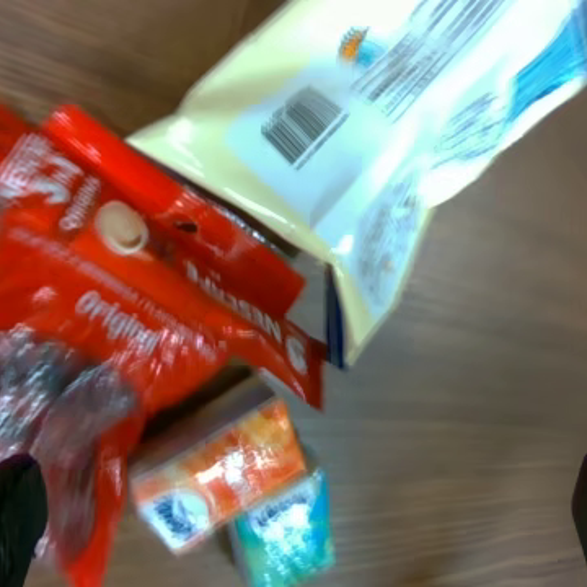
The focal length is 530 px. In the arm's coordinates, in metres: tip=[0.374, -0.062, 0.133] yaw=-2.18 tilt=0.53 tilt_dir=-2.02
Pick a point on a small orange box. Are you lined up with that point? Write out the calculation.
Small orange box: pixel (220, 462)
Where the gripper would land: (159, 300)
Gap right in the image ~ 0.022 m
Gap up in the image ~ -0.084 m
Image right, in the arm's axes = (cos(yaw), sin(yaw)) = (cos(-2.18), sin(-2.18)) = (-0.572, -0.820)
Image up, in the arm's axes = (-sin(yaw), cos(yaw)) = (0.820, -0.572)
Move = gap right * image right + gap up * image up = 0.022 * (-0.572, -0.820) + (-0.084) * (0.820, -0.572) = (-0.081, 0.030) m
Target = tip + move = (0.374, -0.062) + (-0.081, 0.030) = (0.293, -0.032) m
Distance to move = sqrt((-0.081)**2 + 0.030**2) = 0.086 m
Lined up (within 0.02 m)? 0.086 >= 0.02, so no
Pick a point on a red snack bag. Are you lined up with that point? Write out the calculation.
Red snack bag: pixel (90, 336)
Where the gripper would land: (159, 300)
Gap right in the image ~ -0.023 m
Gap up in the image ~ -0.007 m
Image right, in the arm's axes = (cos(yaw), sin(yaw)) = (cos(-2.18), sin(-2.18)) = (-0.572, -0.820)
Image up, in the arm's axes = (-sin(yaw), cos(yaw)) = (0.820, -0.572)
Move = gap right * image right + gap up * image up = -0.023 * (-0.572, -0.820) + (-0.007) * (0.820, -0.572) = (0.007, 0.023) m
Target = tip + move = (0.374, -0.062) + (0.007, 0.023) = (0.381, -0.039) m
Distance to move = sqrt(0.007**2 + 0.023**2) = 0.024 m
Lined up (within 0.02 m)? 0.024 >= 0.02, so no
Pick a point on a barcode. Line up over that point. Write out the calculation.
Barcode: pixel (300, 121)
Where the gripper would land: (159, 300)
Gap right in the image ~ 0.050 m
Gap up in the image ~ 0.056 m
Image right, in the arm's axes = (cos(yaw), sin(yaw)) = (cos(-2.18), sin(-2.18)) = (-0.572, -0.820)
Image up, in the arm's axes = (-sin(yaw), cos(yaw)) = (0.820, -0.572)
Move = gap right * image right + gap up * image up = 0.050 * (-0.572, -0.820) + 0.056 * (0.820, -0.572) = (0.017, -0.073) m
Target = tip + move = (0.374, -0.062) + (0.017, -0.073) = (0.391, -0.135) m
Distance to move = sqrt(0.017**2 + (-0.073)**2) = 0.075 m
Lined up already (within 0.02 m)? 0.075 >= 0.02, so no
